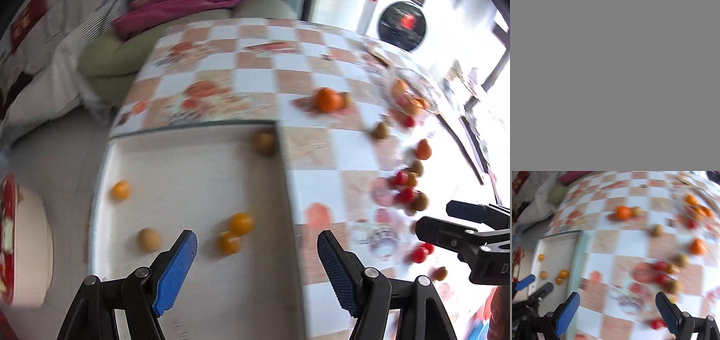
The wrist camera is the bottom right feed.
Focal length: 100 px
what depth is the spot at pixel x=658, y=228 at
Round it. 0.19 meters
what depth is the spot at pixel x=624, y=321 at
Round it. 0.16 meters
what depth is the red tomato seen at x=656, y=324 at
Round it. 0.13 meters
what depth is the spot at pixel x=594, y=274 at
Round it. 0.22 meters
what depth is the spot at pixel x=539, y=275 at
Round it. 0.27 meters
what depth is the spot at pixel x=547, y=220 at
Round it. 1.43 meters
